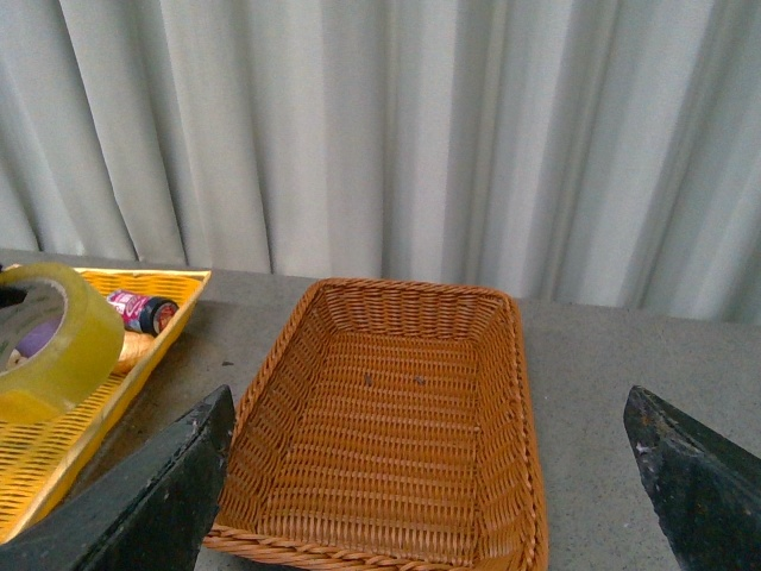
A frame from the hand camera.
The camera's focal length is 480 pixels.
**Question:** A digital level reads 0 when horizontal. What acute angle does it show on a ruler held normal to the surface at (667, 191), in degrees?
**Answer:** 1

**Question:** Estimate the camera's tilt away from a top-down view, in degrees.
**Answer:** 61

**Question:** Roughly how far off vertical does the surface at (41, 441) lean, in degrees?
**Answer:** 89

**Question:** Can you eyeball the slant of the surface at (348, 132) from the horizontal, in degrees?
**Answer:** 88

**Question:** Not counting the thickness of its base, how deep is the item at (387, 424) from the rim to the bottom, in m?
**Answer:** 0.056

